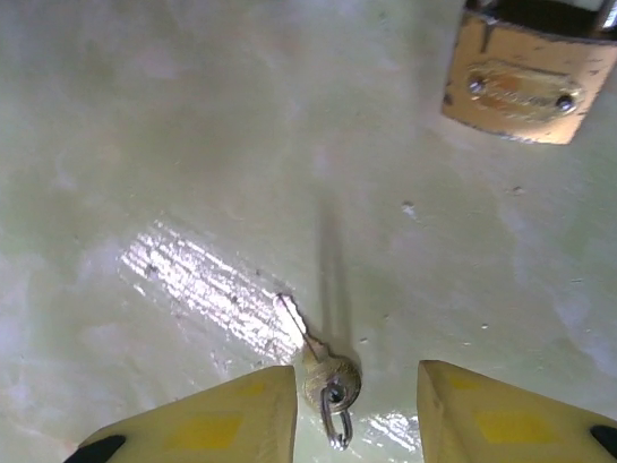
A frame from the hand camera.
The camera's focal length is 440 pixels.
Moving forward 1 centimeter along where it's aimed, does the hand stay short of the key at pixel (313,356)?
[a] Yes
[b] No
a
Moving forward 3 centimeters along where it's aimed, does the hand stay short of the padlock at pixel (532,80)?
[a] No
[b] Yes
a
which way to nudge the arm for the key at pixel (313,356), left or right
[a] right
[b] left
b
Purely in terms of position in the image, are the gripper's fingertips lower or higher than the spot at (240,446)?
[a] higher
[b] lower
a
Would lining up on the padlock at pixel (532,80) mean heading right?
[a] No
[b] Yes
b
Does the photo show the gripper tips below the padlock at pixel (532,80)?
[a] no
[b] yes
b
